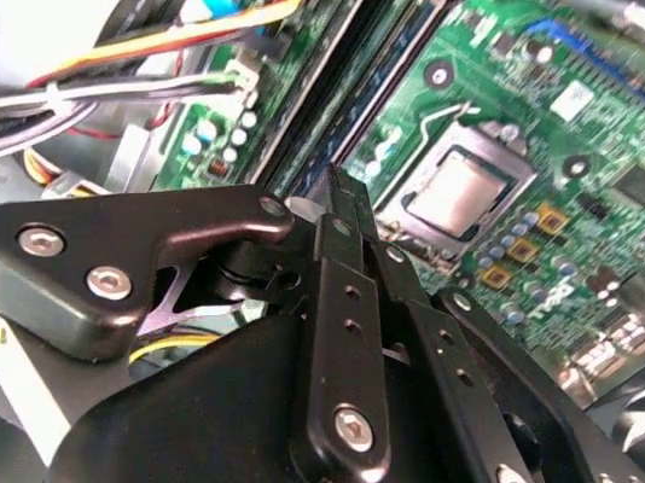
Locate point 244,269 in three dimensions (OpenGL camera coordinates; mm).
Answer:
(-18, -7, -112)

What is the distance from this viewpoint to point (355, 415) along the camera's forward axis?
0.069 meters

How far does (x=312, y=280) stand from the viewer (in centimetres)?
9.9

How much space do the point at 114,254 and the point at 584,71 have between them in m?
0.186

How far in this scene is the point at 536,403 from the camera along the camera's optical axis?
0.334ft

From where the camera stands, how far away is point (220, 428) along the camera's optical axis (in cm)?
6.5

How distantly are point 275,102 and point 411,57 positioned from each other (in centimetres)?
5.5

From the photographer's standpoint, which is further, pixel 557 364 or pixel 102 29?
pixel 557 364

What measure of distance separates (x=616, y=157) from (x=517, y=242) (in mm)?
53

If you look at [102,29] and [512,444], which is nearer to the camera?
[512,444]

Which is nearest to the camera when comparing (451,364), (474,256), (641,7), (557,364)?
(451,364)

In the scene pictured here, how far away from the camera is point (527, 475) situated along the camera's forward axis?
0.073 m

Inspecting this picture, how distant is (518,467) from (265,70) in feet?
0.519

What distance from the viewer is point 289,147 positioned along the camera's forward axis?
199 mm

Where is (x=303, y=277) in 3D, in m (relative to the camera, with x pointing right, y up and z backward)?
(-0.004, -0.008, -0.112)

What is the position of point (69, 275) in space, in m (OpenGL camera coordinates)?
(-0.038, -0.005, -0.071)

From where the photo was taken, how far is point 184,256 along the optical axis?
0.098 m

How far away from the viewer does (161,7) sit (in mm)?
133

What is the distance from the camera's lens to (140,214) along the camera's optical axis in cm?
9.2

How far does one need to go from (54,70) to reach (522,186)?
183 mm

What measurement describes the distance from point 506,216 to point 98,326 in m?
0.192

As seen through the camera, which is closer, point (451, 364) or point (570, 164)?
point (451, 364)

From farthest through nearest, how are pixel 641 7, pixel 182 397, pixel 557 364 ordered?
pixel 557 364, pixel 641 7, pixel 182 397
